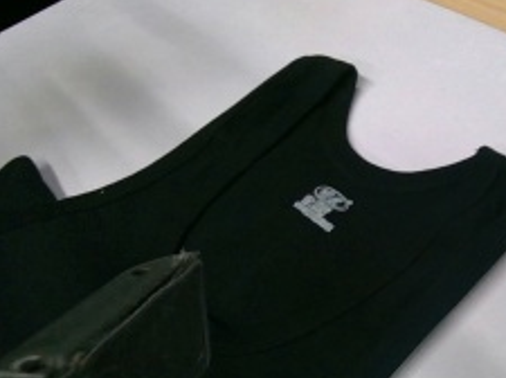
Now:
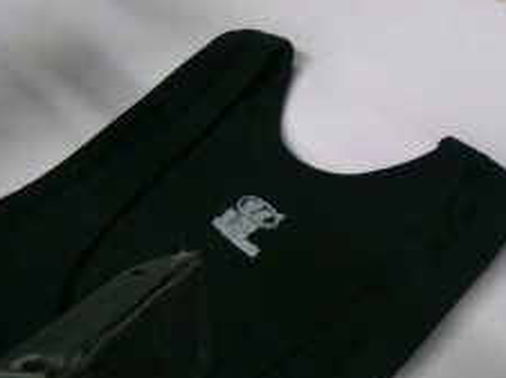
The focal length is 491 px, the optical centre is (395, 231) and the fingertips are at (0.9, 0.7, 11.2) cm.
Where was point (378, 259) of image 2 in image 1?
[429, 236]
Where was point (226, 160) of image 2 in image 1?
[303, 157]
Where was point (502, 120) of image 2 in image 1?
out of view
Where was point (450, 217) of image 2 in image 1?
[486, 206]
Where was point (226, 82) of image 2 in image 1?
[302, 96]
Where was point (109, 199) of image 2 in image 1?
[207, 184]
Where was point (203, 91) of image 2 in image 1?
[283, 102]
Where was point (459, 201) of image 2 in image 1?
[493, 194]
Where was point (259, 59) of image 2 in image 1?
[329, 80]
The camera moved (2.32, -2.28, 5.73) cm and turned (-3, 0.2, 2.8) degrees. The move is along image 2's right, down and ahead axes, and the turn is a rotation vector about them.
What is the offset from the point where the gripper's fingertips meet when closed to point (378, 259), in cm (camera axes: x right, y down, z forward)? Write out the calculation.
Match in image 1: (429, 236)
Lens distortion: small
Corrected for the turn = (429, 236) rotated by (3, -0.2, -2.8) degrees = (427, 209)
Disparity in y = 209 − 259 = -50 px
Pixels from centre = 209 − 231 = -22 px
Depth = (focal length × move down − pixels from centre × move ahead) ÷ disparity = (491 × (-2.28) − (-22) × 5.73) ÷ (-50) = (-1119.48 − (-126.06)) ÷ (-50) = -993.42 ÷ (-50) = 19.9 cm
Right of the camera = (x − centre x) × depth ÷ focal length = (378 − 395) × 19.9 ÷ 491 = -0.7 cm
Down from the camera = (y − centre y) × depth ÷ focal length = (259 − 231) × 19.9 ÷ 491 = 1.1 cm
Offset = (right, down, depth) − fingertips = (-0.7, 1.1, 19.9) − (0.9, 0.7, 11.2) = (-1.6, 0.4, 8.7) cm
Between the fingers? no
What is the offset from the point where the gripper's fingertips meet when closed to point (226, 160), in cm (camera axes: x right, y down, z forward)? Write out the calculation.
Match in image 1: (303, 157)
Lens distortion: small
Corrected for the turn = (303, 157) rotated by (3, -0.2, -2.8) degrees = (296, 135)
Disparity in x = 296 − 226 = 70 px
Pixels from centre = 296 − 395 = -99 px
Depth = (focal length × move right − pixels from centre × move ahead) ÷ disparity = (491 × 2.32 − (-99) × 5.73) ÷ 70 = (1139.12 − (-567.27)) ÷ 70 = 1706.39 ÷ 70 = 24.4 cm
Right of the camera = (x − centre x) × depth ÷ focal length = (226 − 395) × 24.4 ÷ 491 = -8.4 cm
Down from the camera = (y − centre y) × depth ÷ focal length = (160 − 231) × 24.4 ÷ 491 = -3.5 cm
Offset = (right, down, depth) − fingertips = (-8.4, -3.5, 24.4) − (0.9, 0.7, 11.2) = (-9.3, -4.2, 13.2) cm
Between the fingers? no
